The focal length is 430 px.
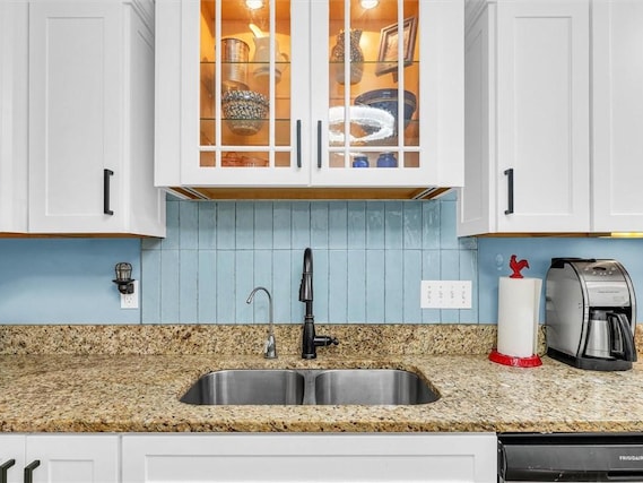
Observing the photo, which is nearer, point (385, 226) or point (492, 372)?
point (492, 372)

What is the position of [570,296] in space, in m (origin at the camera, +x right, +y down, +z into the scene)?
(0.90, 0.20, 1.58)

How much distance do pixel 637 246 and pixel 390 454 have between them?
1.43m

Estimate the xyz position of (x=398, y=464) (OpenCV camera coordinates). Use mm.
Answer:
(195, 567, 1092)

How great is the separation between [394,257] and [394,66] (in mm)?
729

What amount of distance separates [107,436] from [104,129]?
94 cm

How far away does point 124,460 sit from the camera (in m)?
1.06

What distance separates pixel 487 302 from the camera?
5.78 ft

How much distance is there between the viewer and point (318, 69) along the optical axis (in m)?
1.39

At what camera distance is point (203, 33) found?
1.38 m

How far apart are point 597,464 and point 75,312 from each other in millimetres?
1821

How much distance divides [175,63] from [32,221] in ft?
2.33

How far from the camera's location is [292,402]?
1.58 m

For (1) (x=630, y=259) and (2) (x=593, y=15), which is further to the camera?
(1) (x=630, y=259)

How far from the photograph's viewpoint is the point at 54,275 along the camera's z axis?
5.61 ft

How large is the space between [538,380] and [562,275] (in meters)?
0.45

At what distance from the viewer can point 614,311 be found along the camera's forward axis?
4.97 ft

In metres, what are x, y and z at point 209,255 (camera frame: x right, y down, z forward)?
(-0.46, 0.06, 1.73)

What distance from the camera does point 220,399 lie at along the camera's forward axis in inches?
61.1

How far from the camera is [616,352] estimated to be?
1480 mm

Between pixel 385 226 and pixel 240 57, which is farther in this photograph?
pixel 385 226
